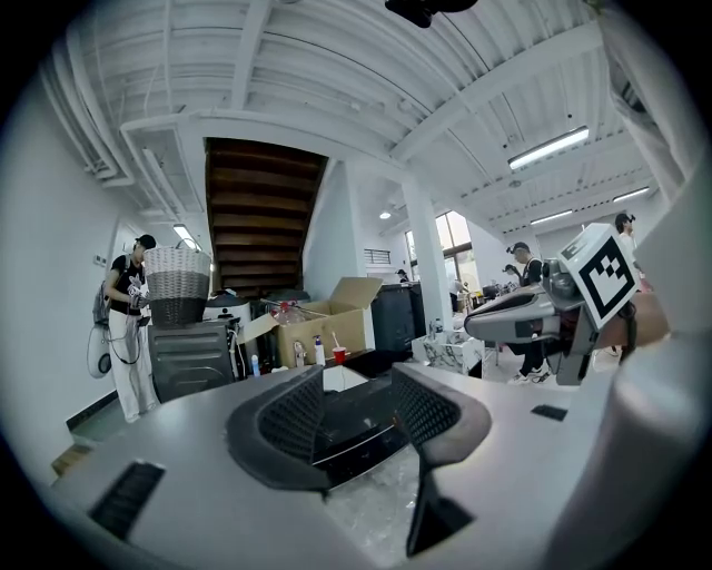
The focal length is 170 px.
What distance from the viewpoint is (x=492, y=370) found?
1.810 meters

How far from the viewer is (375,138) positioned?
1.528 metres

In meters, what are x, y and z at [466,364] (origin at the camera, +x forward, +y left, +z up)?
(1.001, -0.766, -0.575)

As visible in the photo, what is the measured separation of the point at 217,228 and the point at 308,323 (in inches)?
72.30

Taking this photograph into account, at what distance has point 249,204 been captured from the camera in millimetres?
1598

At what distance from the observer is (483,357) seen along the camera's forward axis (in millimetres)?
1160

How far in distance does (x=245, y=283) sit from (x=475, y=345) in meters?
2.982

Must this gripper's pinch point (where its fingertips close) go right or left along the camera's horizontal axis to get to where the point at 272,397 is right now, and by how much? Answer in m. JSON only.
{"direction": "left", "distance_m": 0.048}

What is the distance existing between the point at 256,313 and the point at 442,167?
3.522m

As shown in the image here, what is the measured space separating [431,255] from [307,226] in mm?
1616

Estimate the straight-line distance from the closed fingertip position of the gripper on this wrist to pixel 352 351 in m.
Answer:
1.035

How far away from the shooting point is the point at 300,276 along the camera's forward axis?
287.7cm

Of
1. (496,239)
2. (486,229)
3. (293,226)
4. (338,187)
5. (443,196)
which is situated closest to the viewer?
(338,187)

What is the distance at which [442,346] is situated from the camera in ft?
3.671

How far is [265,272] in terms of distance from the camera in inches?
93.85

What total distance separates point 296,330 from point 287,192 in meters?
1.657

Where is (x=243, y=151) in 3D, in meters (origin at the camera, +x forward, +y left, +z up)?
(1.181, 1.114, 1.275)

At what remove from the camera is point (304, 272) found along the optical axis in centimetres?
289.2

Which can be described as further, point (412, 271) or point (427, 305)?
point (412, 271)

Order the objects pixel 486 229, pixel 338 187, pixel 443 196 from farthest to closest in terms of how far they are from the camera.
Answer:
pixel 486 229 → pixel 443 196 → pixel 338 187

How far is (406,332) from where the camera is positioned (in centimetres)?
170.1

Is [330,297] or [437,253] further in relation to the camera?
[437,253]

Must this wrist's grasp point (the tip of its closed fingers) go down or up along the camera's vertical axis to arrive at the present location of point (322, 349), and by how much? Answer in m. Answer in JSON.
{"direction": "down", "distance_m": 0.309}

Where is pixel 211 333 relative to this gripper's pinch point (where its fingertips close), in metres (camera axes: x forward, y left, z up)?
(0.642, 0.837, -0.229)

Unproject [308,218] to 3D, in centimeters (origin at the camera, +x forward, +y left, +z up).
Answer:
(208.0, 65.4, 85.6)

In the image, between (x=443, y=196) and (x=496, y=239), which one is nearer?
(x=443, y=196)

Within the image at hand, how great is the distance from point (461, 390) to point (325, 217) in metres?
2.198
